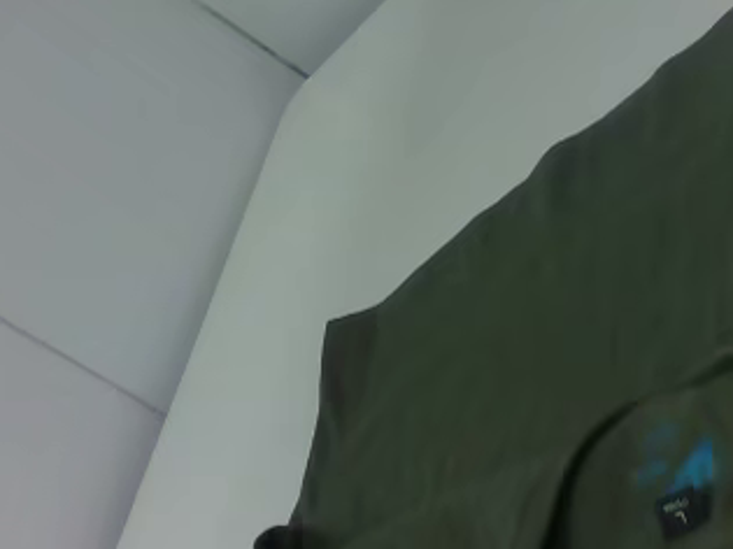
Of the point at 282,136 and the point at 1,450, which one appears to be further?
the point at 282,136

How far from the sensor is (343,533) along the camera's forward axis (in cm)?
69.4

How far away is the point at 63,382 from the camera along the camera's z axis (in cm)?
108.5

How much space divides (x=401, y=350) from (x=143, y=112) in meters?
0.55

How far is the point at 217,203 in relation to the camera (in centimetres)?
123.6

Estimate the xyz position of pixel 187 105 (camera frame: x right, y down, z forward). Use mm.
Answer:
(-161, -152, 1258)

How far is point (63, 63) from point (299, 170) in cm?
22.9

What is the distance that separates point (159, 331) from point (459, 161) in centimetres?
40.2

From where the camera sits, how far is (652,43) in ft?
2.29

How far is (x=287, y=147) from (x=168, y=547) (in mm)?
441

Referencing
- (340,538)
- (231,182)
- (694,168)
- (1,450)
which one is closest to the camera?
(694,168)

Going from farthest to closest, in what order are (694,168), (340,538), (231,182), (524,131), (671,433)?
(231,182) > (524,131) > (340,538) > (694,168) > (671,433)

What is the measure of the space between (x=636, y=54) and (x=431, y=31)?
1.182 ft

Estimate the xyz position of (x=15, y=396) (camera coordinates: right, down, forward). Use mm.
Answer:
(-266, 93, 1058)

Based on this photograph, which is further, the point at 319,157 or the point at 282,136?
the point at 282,136

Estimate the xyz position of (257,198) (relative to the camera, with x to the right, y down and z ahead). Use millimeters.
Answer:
(-97, -67, 1242)

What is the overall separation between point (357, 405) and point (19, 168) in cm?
48.7

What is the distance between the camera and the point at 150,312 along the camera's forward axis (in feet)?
3.78

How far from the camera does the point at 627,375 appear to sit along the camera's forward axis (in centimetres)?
54.7

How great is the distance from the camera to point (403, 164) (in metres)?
0.93

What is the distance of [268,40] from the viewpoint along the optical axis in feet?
4.32

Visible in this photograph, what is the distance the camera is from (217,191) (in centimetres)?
124.2

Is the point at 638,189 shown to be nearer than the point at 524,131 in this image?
Yes
